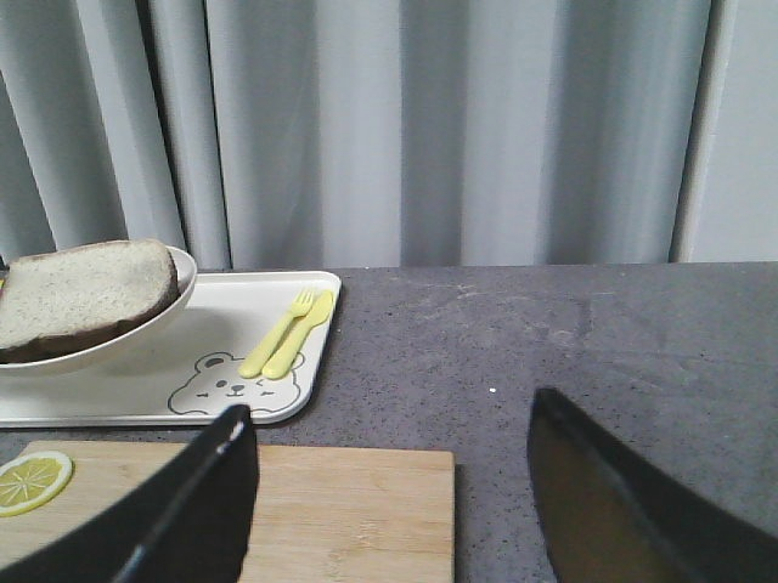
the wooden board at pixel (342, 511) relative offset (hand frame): 3.2 centimeters to the left / 20.3 centimeters down / 20.7 centimeters forward.
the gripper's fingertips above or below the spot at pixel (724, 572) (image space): Above.
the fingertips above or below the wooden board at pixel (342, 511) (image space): Above.
